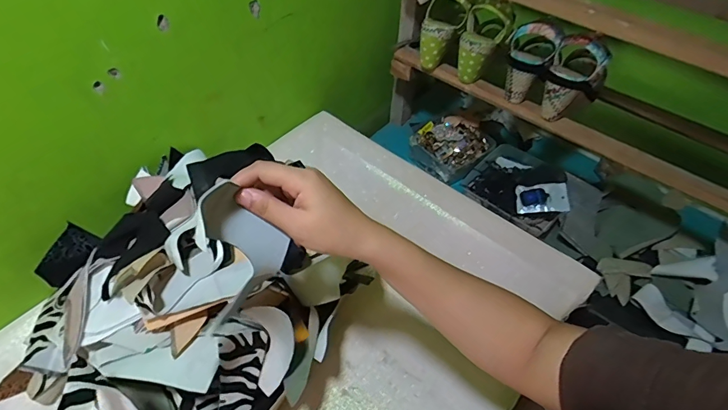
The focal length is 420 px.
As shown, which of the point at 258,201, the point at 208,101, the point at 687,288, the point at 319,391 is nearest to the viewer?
the point at 258,201

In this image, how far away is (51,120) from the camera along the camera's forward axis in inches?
19.62

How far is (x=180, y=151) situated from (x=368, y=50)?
470 mm

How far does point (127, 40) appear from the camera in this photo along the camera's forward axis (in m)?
0.523

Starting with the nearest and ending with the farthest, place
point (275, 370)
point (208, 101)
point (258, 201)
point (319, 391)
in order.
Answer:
1. point (258, 201)
2. point (275, 370)
3. point (319, 391)
4. point (208, 101)

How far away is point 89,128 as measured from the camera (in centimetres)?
53.7

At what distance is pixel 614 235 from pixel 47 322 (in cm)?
99.0

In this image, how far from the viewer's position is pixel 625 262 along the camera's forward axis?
807 millimetres

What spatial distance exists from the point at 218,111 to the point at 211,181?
0.197 metres

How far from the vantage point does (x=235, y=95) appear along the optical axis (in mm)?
703

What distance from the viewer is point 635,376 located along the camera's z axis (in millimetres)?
282

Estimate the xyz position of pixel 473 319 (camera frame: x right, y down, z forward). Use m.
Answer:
(0.097, 0.101, 0.371)

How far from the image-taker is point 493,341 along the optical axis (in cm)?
36.9

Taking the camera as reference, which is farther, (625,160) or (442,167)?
(442,167)

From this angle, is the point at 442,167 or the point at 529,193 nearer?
the point at 529,193

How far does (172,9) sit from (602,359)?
0.613 m

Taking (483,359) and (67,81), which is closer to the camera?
(483,359)

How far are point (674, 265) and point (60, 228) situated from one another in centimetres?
99.4

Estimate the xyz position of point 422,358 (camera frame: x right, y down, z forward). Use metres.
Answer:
(0.082, 0.217, 0.596)

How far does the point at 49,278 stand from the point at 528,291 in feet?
2.262

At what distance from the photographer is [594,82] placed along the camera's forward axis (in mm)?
706

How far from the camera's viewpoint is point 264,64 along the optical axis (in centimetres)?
71.0

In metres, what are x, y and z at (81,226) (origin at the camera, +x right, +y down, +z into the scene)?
(-0.391, 0.030, 0.582)
